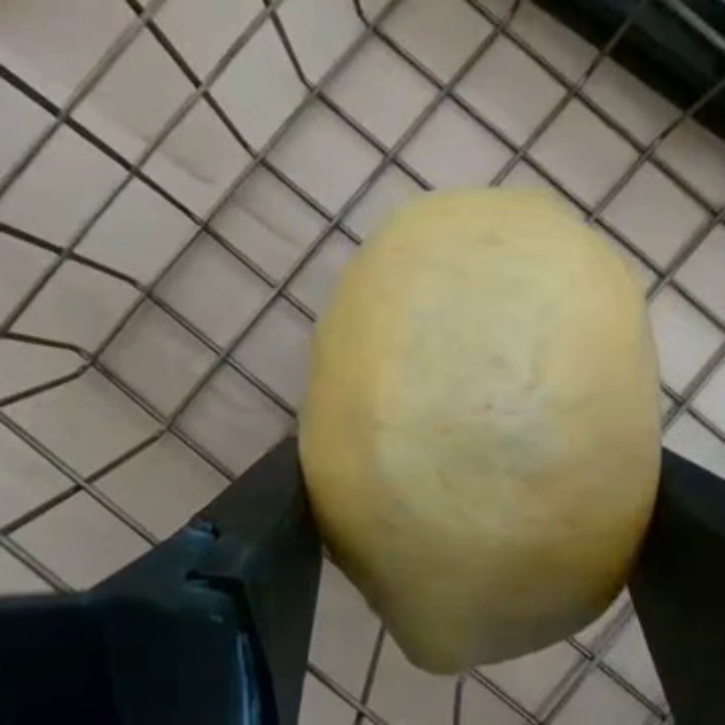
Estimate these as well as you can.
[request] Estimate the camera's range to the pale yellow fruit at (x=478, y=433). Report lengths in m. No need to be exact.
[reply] That's 0.07 metres.
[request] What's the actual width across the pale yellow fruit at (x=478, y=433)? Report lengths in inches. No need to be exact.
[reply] Somewhere near 2 inches.
